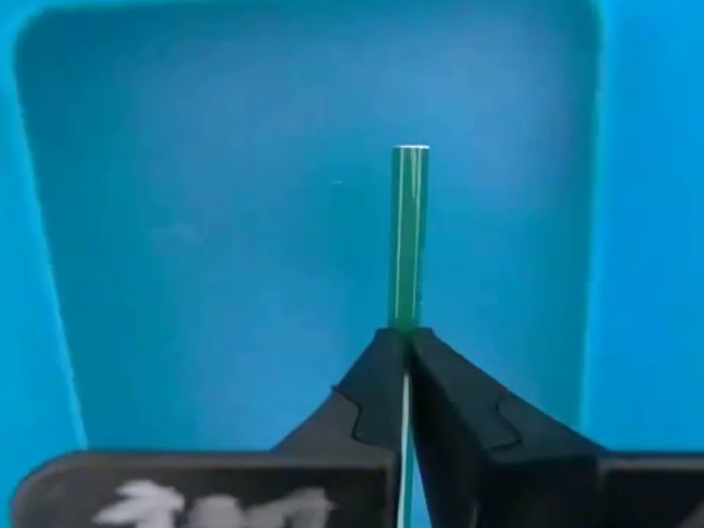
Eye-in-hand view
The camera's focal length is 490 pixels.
Input: Depth of point x=193, y=394 from the viewer?
A: 28 centimeters
B: 16 centimeters
Output: B
Input: The blue bin at pixel x=250, y=190: less than 20 centimeters from camera?
A: Yes
B: No
Output: A
Input: Let me know whether point x=655, y=83 is farther from the camera than 20 centimeters.
A: Yes
B: No
Output: B
Input: Checking: how far is point x=567, y=51 from my camera right now?
A: 13 centimeters
B: 9 centimeters
C: 6 centimeters
Output: A
Input: Depth reading at point x=2, y=97?
A: 14 centimeters
B: 9 centimeters
Output: A
Input: What depth does the camera see point x=697, y=330 at?
A: 15 centimeters
B: 23 centimeters
Output: A
Input: From where this photo was taken, how far away is point x=160, y=273?
A: 29 centimeters
B: 15 centimeters
Output: B
